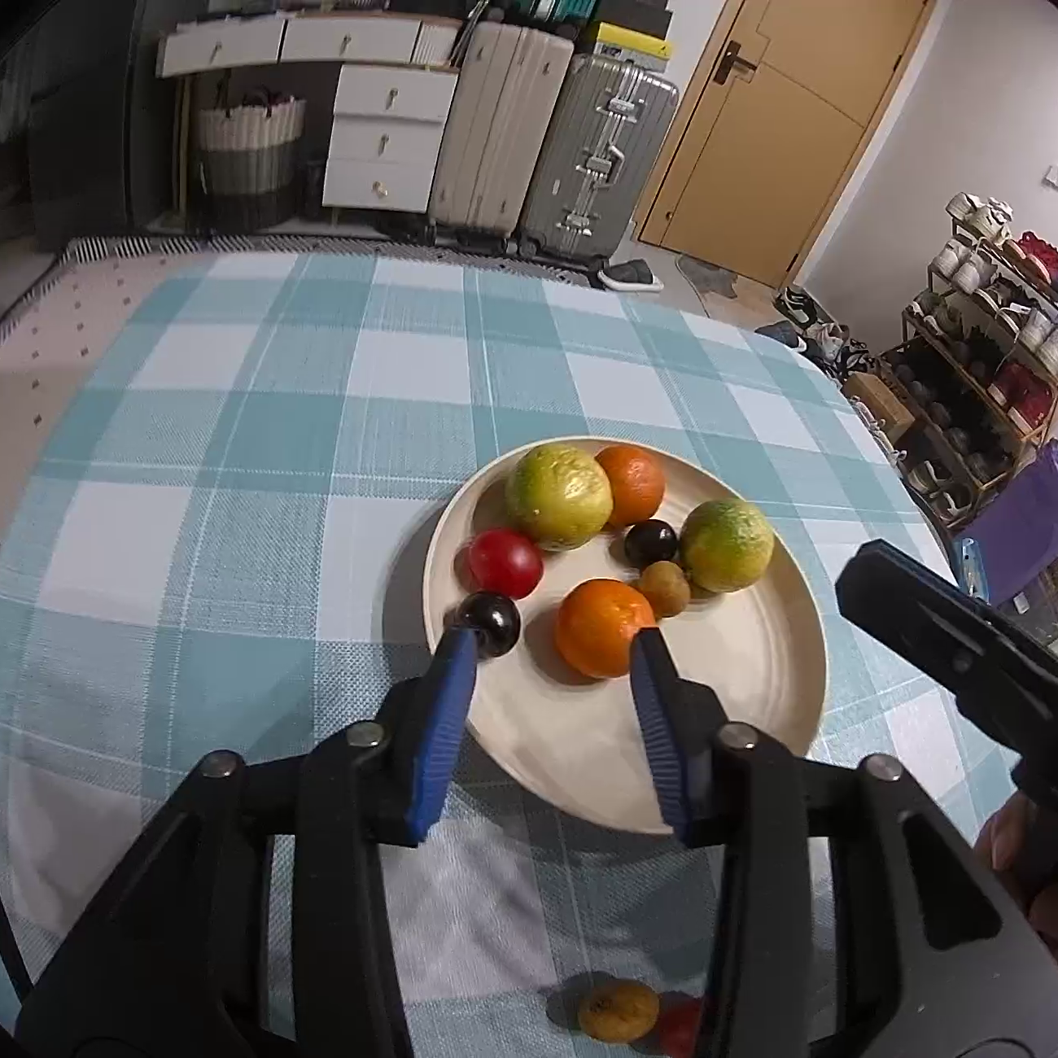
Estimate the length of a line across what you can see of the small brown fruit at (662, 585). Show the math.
Actual span ≈ 2.6 cm
Edge pixels: (650, 566), (681, 612)
Span in the image = √((681 − 650)² + (612 − 566)²) = 55 px
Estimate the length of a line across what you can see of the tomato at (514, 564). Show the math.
Actual span ≈ 3.3 cm
Edge pixels: (466, 550), (543, 573)
Span in the image = √((543 − 466)² + (573 − 550)²) = 80 px
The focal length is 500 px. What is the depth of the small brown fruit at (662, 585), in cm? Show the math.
Distance = focal length × actual span ÷ span in the image = 500 × 2.6 ÷ 55 = 23.6 cm
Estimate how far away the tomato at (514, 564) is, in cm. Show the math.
Distance = focal length × actual span ÷ span in the image = 500 × 3.3 ÷ 80 = 20.6 cm
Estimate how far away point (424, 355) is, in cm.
31.4
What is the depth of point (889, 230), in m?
1.651
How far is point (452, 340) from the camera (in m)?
0.332
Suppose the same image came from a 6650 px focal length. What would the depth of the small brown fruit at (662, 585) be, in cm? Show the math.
Distance = focal length × actual span ÷ span in the image = 6650 × 2.6 ÷ 55 = 314.4 cm
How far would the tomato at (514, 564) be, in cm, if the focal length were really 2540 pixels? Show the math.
Distance = focal length × actual span ÷ span in the image = 2540 × 3.3 ÷ 80 = 104.8 cm
